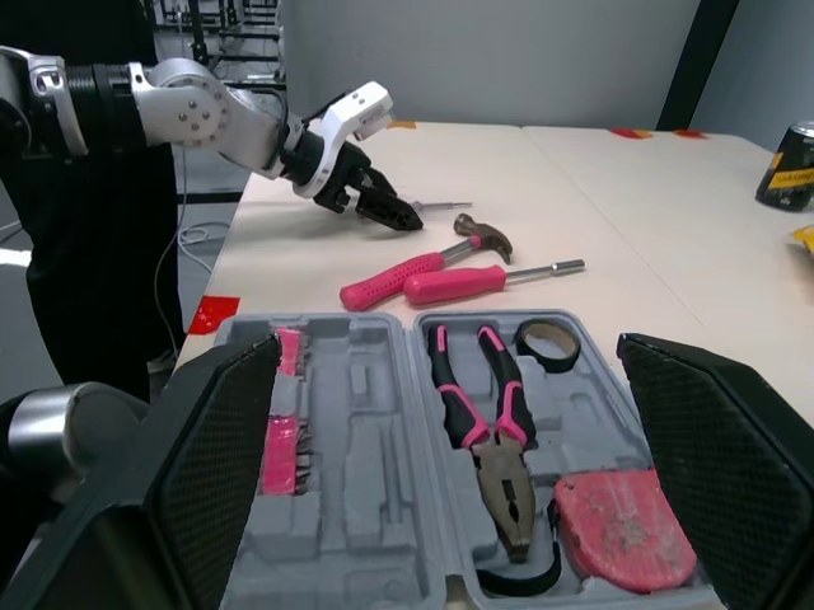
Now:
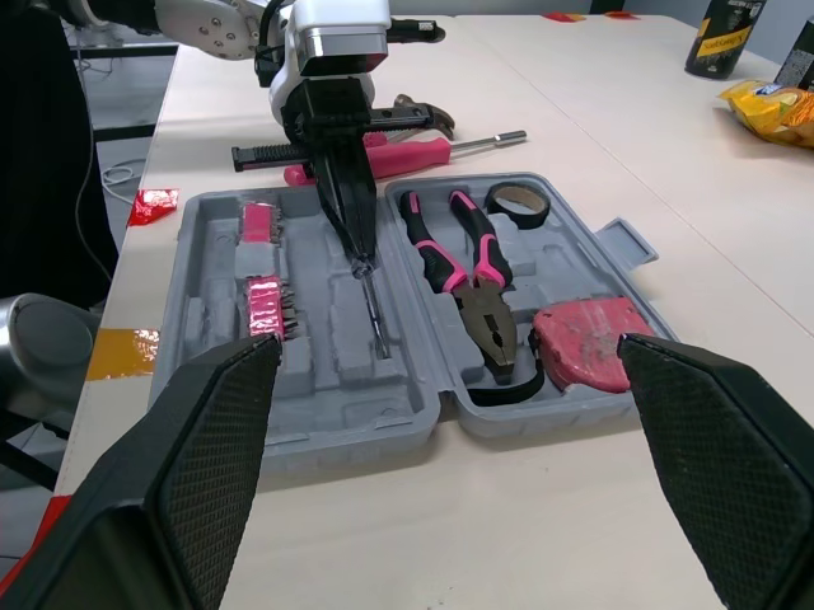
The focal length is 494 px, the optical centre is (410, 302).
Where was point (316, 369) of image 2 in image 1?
[323, 528]
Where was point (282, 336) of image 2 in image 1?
[293, 488]
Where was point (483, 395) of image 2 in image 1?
[494, 582]
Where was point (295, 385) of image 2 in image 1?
[300, 548]
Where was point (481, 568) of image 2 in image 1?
out of view
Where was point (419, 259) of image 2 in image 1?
[440, 406]
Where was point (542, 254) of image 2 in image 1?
[569, 405]
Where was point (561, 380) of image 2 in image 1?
[580, 569]
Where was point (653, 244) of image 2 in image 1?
hidden
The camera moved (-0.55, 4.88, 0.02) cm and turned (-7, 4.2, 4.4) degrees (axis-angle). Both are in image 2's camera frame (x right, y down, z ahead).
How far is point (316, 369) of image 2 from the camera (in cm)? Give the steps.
Match in image 1: (323, 528)
Lens distortion: small
Corrected for the turn = (323, 528) rotated by (7, -4.2, -4.4) degrees = (305, 468)
Parallax in y = 468 − 369 = 99 px
Pixels from centre = 468 − 302 = 166 px
Depth = (focal length × move down − pixels from centre × move ahead) / parallax = (494 × 4.88 − 166 × 0.02) / 99 = (2410.72 − 3.32) / 99 = 2407.4 / 99 = 24.3 cm
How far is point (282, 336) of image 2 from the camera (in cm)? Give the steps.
Match in image 1: (293, 488)
Lens distortion: small
Corrected for the turn = (293, 488) rotated by (7, -4.2, -4.4) degrees = (272, 434)
Parallax in y = 434 − 336 = 98 px
Pixels from centre = 434 − 302 = 132 px
Depth = (focal length × move down − pixels from centre × move ahead) / parallax = (494 × 4.88 − 132 × 0.02) / 98 = (2410.72 − 2.64) / 98 = 2408.08 / 98 = 24.6 cm
